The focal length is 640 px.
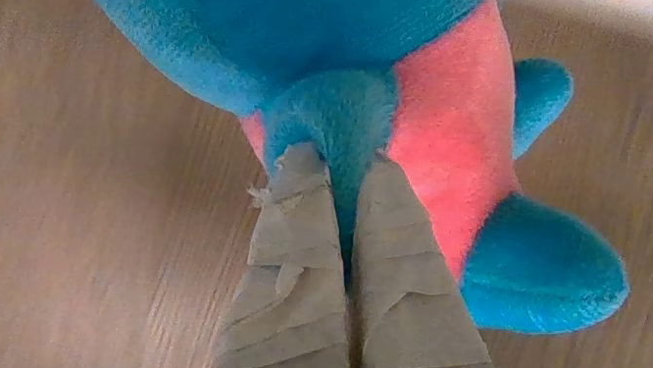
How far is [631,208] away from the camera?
2.129 ft

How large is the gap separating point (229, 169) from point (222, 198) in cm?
2.8

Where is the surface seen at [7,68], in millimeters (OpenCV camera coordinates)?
(-246, -90, 472)

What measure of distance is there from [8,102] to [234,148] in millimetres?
184

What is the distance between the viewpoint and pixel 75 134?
0.499 m

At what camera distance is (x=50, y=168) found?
50.2 cm

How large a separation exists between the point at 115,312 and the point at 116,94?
0.197 m

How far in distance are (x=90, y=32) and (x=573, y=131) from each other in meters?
0.433

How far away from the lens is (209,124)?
1.723 ft

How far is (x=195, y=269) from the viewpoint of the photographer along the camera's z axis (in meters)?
0.562

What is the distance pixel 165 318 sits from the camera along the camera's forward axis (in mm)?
569

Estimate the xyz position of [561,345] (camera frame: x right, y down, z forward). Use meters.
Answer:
(0.246, 0.171, 0.688)

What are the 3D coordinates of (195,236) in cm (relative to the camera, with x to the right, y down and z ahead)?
(-11.6, 4.6, 55.3)

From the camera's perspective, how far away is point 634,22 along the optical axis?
0.586m

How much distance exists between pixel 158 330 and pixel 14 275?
0.443 feet

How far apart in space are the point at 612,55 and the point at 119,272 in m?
0.480

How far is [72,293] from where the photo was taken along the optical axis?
54.1 centimetres

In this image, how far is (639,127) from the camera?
2.037 ft
